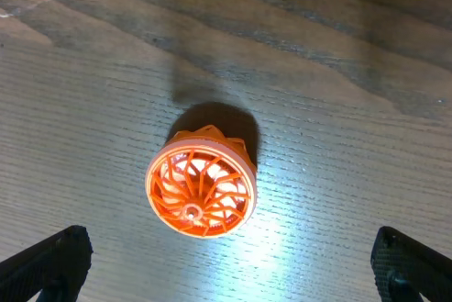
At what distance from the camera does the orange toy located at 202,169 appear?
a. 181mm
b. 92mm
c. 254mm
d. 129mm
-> d.
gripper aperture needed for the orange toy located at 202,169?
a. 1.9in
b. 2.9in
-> a.
